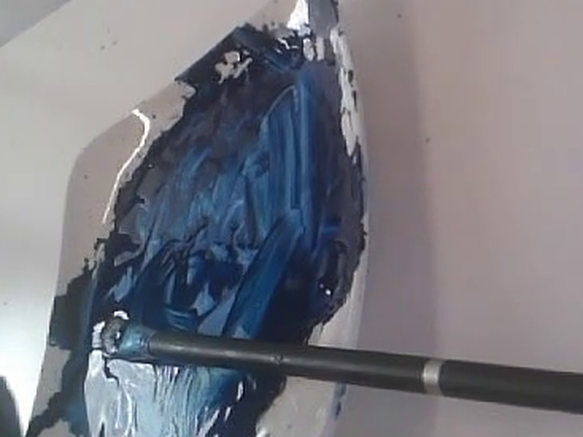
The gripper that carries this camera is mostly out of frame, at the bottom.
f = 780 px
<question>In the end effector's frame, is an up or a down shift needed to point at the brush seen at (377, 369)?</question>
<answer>Down</answer>
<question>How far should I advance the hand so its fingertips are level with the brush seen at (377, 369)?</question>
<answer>9 centimeters</answer>
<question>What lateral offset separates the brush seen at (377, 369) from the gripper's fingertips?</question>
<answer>Right: 2 centimeters</answer>
